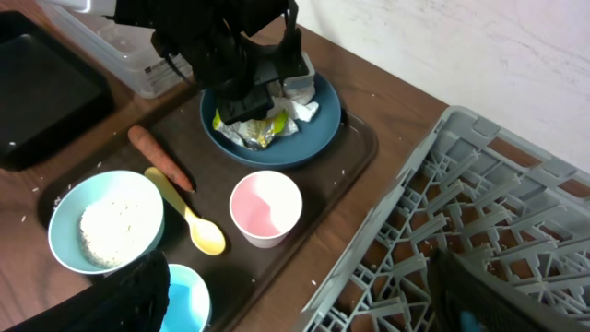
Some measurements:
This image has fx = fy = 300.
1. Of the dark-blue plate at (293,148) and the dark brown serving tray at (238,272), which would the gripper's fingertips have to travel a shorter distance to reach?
dark brown serving tray
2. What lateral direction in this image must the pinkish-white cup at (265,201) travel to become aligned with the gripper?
right
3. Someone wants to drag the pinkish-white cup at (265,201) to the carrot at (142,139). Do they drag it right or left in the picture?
left
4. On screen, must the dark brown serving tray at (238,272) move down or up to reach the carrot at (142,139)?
up
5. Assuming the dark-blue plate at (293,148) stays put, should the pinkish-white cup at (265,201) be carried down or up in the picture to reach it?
up
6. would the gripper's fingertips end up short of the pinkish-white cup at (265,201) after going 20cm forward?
Yes.
